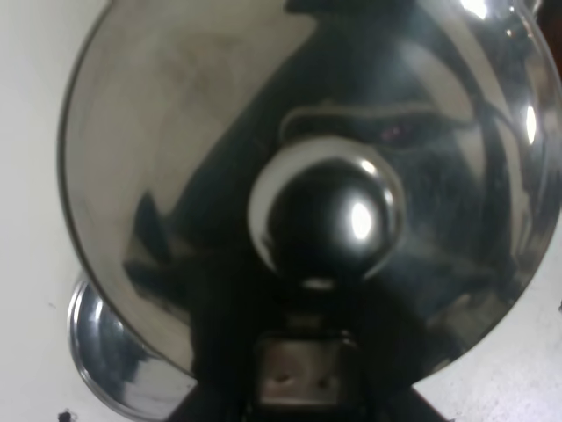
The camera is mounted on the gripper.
Please tell me the depth of point [78, 317] as seen from the camera.
A) 0.203 m
B) 0.285 m
C) 0.400 m
B)
Please tell me the depth of point [52, 222] as seen from the camera.
A) 0.205 m
B) 0.304 m
B)
Please tell me the depth of point [50, 261] as seen from the camera.
A) 0.301 m
B) 2.276 m
C) 0.591 m
D) 1.160 m
A)
Please tell me the depth of point [66, 379] as seen from the camera.
A) 0.141 m
B) 0.295 m
C) 0.204 m
D) 0.097 m
B)
Please tell me the depth of point [100, 362] as seen from the camera.
A) 0.285 m
B) 0.505 m
A)
Please tell me the depth of point [52, 271] as seen from the camera.
A) 0.517 m
B) 0.890 m
C) 0.300 m
D) 1.532 m
C)
Judge whether point [81, 40] lies more than 0.1 m away from the camera.
A) No
B) Yes
B)
Quick check: how far is point [66, 379] from point [52, 222]?
A) 0.358 m
B) 0.043 m
C) 0.176 m
D) 0.086 m
D)
